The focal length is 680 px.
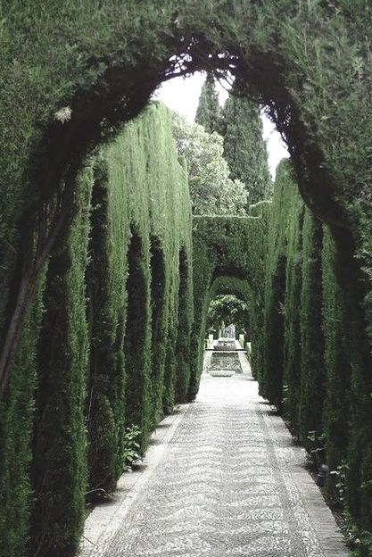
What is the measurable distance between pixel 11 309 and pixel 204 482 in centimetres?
524

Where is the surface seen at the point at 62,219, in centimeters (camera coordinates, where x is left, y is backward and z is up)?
(74, -410, 36)

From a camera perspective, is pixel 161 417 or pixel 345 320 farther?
pixel 161 417

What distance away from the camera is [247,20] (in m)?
3.42

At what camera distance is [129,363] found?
9546 millimetres

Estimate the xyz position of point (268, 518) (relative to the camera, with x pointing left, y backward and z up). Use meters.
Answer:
(-0.83, -6.75, -2.39)

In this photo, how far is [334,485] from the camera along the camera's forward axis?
23.7ft

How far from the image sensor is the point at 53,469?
5.48m

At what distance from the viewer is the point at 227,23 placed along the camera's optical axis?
3.41 m

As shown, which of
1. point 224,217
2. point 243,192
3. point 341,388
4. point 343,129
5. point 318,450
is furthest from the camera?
point 243,192

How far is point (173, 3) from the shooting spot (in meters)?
3.44

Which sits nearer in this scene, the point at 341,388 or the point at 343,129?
the point at 343,129

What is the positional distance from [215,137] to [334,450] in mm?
29653

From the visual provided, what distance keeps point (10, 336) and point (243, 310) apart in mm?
36328

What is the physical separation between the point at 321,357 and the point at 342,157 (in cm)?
596

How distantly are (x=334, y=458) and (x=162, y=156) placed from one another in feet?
24.6

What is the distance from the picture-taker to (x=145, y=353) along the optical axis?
9.82 meters

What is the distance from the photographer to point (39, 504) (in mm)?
5486

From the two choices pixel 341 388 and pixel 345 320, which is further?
pixel 341 388

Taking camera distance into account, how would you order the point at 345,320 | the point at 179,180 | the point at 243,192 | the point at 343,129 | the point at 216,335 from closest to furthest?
the point at 343,129
the point at 345,320
the point at 179,180
the point at 243,192
the point at 216,335

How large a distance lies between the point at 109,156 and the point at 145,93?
327cm

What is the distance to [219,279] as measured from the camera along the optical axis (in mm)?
24431

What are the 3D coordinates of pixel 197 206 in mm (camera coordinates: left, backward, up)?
(-585, -34235, 3623)
